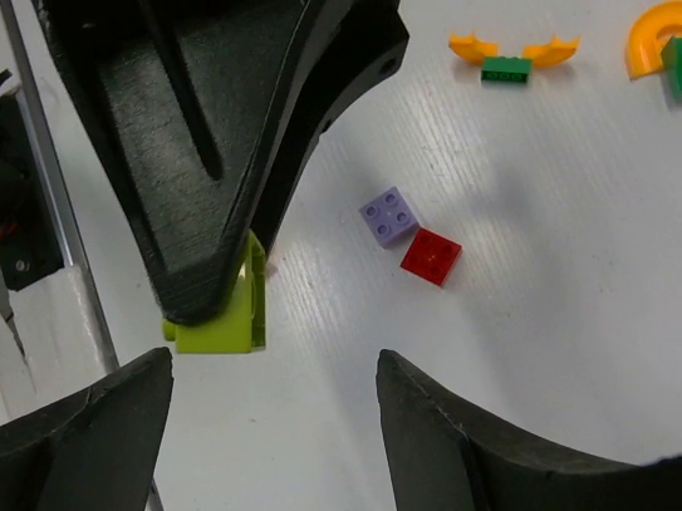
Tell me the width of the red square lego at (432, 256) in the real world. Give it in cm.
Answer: Roughly 3.1 cm.
